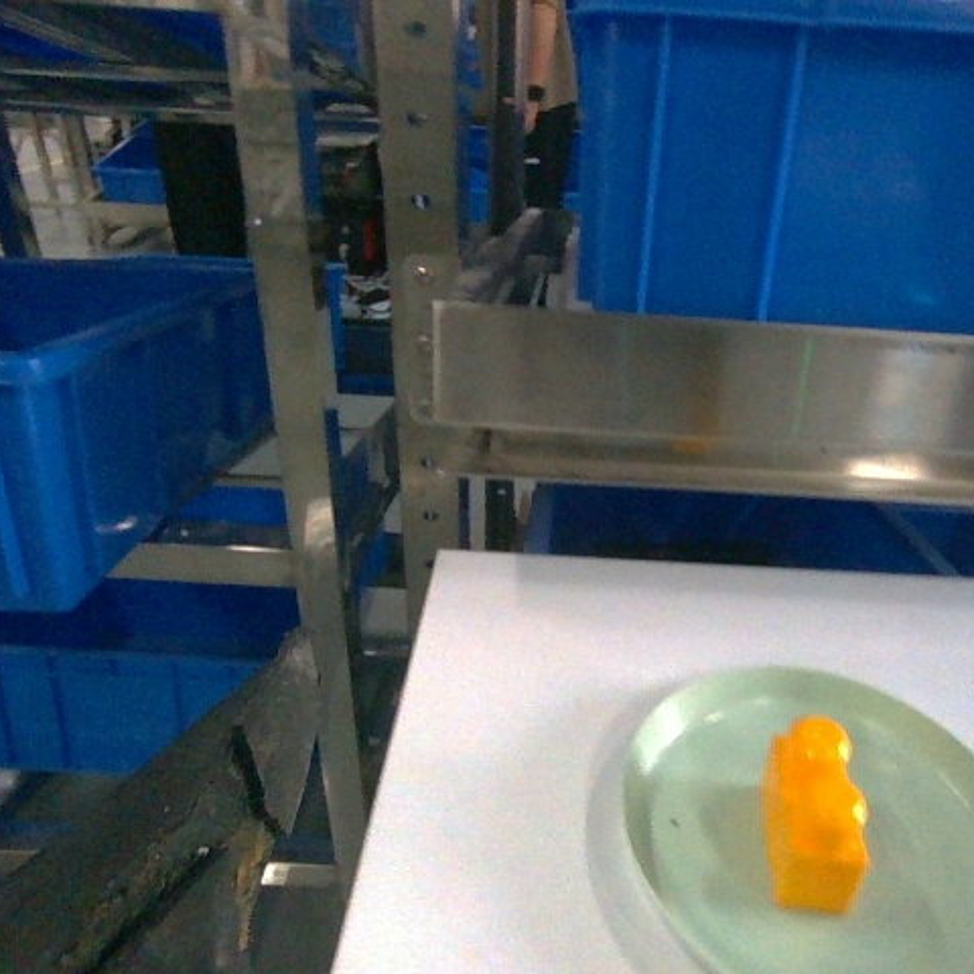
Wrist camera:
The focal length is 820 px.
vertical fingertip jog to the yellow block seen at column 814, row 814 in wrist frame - down by 19.8 centimetres
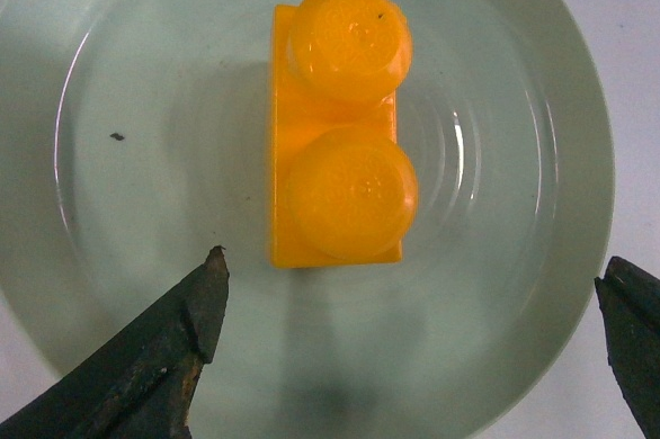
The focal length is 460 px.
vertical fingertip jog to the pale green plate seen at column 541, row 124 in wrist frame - up by 0.5 centimetres
